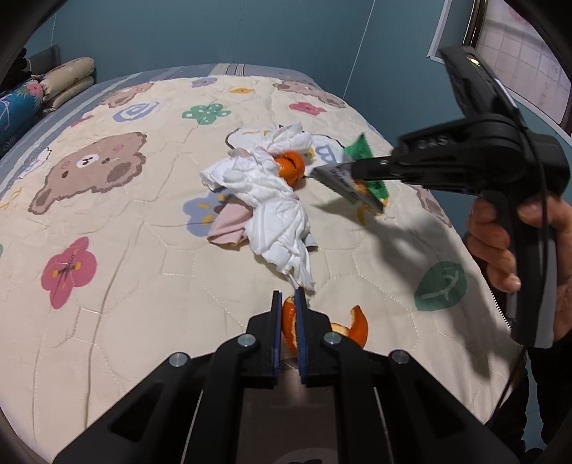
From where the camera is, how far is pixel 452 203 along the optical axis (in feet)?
1.989

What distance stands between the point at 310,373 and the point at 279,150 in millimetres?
252

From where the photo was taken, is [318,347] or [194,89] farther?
[194,89]

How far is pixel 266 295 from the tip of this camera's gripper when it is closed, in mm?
34

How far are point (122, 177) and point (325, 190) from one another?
267mm

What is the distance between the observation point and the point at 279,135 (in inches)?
10.51

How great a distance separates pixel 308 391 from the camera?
116 millimetres

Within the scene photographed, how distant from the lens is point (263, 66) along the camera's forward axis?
113.6 cm

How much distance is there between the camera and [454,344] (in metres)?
0.142

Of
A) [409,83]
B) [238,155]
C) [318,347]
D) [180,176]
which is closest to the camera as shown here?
[318,347]

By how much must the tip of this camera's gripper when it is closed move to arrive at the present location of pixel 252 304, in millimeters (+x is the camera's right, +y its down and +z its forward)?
(-24, 10, 24)

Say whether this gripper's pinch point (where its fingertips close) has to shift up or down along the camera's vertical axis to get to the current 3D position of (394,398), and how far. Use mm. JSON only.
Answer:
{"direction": "down", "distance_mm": 17}

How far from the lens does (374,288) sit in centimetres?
17.8

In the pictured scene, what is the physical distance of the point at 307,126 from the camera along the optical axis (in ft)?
1.223

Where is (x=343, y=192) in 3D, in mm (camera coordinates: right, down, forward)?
(57, -51, 210)

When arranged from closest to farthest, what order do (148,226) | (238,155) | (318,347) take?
(318,347), (148,226), (238,155)

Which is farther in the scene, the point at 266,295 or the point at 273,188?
the point at 273,188

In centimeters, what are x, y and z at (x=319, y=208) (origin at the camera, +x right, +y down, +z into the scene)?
(3.6, -3.7, 23.4)

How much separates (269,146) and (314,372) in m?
0.261

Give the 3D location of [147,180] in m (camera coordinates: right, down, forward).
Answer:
(-0.171, -0.077, 0.224)

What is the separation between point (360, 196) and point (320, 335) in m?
0.150

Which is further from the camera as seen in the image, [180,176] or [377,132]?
[377,132]

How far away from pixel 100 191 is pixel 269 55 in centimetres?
156.8

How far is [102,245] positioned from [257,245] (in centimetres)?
15.6

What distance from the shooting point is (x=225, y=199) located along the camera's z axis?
0.225 m

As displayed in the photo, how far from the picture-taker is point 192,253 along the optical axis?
0.174 metres

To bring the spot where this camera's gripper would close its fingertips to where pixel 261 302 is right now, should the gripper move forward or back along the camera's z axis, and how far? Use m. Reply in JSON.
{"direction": "forward", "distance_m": 0.026}
